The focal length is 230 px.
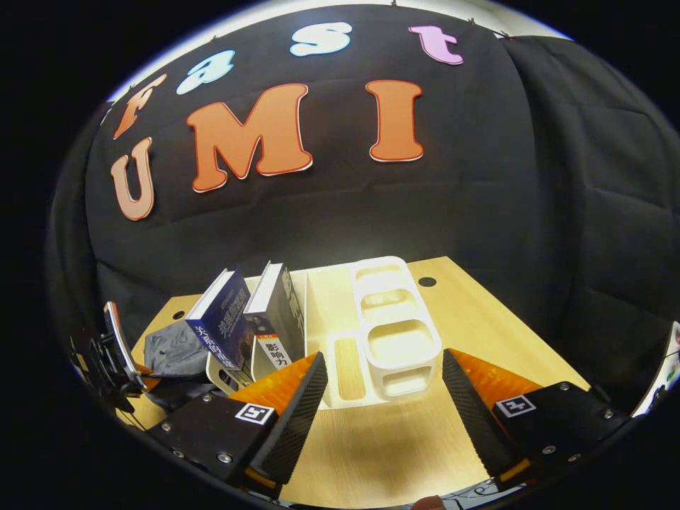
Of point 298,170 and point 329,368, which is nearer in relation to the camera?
point 329,368

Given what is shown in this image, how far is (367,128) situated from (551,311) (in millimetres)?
943

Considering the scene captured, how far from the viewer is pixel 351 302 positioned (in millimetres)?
436

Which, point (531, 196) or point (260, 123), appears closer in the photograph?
point (260, 123)

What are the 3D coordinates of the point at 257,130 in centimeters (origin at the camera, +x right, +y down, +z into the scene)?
(-21.9, -34.5, 45.5)

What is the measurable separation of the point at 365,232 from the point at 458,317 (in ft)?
1.222

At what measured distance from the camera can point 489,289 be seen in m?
0.752

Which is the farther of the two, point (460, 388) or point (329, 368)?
point (329, 368)

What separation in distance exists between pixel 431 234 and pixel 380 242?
0.551 feet

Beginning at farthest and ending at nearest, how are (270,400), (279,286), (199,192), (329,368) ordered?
(199,192), (329,368), (279,286), (270,400)

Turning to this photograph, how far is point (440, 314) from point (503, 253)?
44.9 cm

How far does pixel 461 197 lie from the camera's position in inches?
23.63

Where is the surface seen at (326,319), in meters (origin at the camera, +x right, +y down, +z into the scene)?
(-0.030, 0.152, 0.454)

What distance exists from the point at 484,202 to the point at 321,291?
23.56 inches

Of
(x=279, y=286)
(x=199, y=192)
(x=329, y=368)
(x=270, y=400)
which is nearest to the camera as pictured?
(x=270, y=400)

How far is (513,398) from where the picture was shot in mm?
53

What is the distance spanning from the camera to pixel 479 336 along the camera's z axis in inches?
14.89

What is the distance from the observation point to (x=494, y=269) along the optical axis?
0.706 meters

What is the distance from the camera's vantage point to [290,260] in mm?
695

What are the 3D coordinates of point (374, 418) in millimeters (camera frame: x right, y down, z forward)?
(40, 291, 265)

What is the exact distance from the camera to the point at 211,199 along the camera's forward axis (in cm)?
54.9

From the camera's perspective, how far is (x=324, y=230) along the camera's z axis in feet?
2.104

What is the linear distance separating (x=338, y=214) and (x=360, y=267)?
0.886ft
